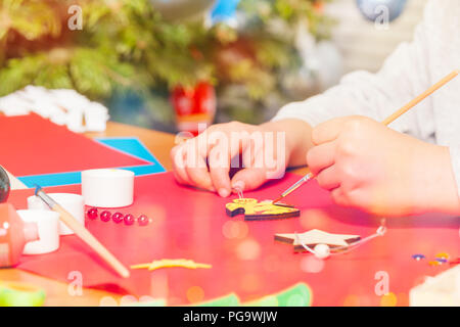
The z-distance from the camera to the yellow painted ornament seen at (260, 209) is 0.872 meters.
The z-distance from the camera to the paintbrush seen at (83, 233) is 0.744 meters.
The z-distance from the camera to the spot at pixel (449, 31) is 1.186 meters.
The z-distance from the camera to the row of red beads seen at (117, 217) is 0.844 meters.
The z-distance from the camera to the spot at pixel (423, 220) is 0.861 meters.
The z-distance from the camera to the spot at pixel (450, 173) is 0.819 meters.
